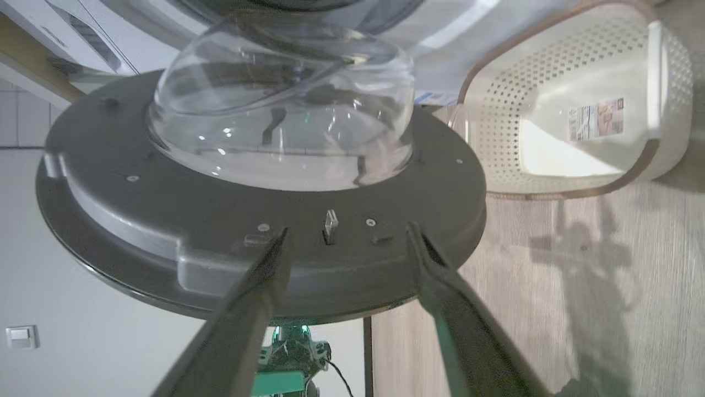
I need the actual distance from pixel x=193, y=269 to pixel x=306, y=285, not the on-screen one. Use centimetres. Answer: roughly 5.9 cm
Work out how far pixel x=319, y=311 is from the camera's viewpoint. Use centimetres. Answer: 14.6 cm.
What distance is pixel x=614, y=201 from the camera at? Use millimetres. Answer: Its depth is about 409 mm.
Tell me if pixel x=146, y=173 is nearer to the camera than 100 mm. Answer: No
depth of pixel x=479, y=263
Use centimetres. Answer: 67.0 cm.
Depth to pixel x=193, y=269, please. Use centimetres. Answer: About 13.7 cm from the camera.
